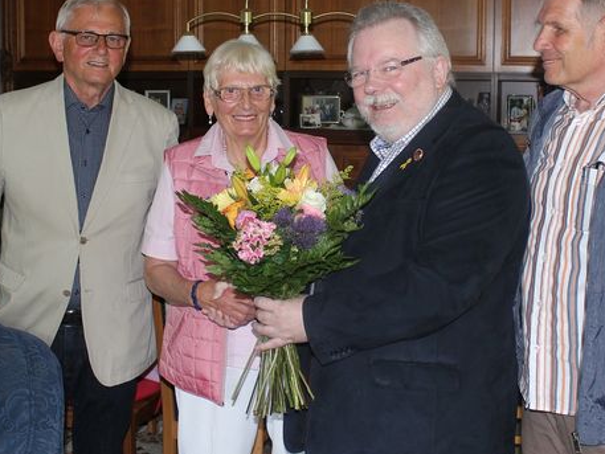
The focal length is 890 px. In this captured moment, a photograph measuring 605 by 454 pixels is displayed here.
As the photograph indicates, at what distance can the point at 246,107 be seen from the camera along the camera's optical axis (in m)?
2.29

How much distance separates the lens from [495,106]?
5.09m

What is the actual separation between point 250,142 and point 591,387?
1.06 m

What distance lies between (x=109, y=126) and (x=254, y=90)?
0.46 metres

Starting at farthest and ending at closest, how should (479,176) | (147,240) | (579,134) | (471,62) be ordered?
(471,62), (147,240), (579,134), (479,176)

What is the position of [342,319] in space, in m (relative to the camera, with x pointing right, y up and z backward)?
(0.07, -0.17, -1.65)

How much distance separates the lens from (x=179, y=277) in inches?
89.5

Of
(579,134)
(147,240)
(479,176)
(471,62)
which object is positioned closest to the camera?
(479,176)

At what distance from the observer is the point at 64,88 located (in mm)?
2478

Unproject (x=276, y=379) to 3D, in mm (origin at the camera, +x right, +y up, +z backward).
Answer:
(-60, -343, -2014)

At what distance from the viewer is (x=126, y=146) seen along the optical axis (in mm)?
2454

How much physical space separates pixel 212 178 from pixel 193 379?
519 mm

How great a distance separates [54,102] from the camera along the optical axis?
2.45 meters

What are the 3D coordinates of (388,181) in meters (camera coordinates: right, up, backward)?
(0.17, 0.09, -1.77)

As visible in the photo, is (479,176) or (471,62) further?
(471,62)

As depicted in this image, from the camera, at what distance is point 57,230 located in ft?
7.86

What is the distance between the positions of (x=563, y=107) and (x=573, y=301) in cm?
49

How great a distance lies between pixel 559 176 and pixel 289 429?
0.82m

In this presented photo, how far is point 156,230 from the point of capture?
2.33 meters

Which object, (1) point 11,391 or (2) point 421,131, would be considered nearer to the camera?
(2) point 421,131

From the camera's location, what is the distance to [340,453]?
174cm

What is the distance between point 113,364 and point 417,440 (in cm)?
104
